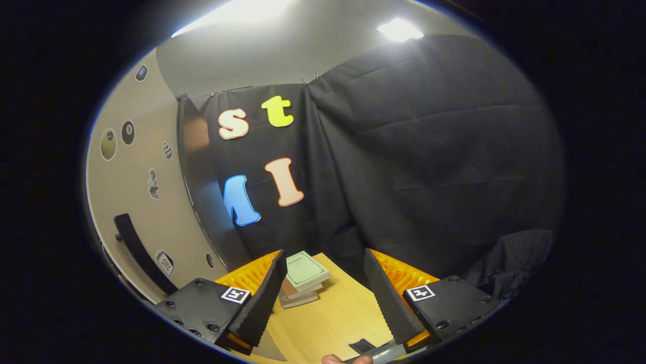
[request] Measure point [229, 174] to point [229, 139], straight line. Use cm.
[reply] 22.7 cm.
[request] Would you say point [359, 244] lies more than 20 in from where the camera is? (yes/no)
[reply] Yes.
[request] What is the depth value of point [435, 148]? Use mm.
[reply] 585 mm.
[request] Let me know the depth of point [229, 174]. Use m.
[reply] 0.769 m.
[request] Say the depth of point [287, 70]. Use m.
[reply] 1.016 m.
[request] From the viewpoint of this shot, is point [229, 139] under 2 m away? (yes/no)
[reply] Yes.
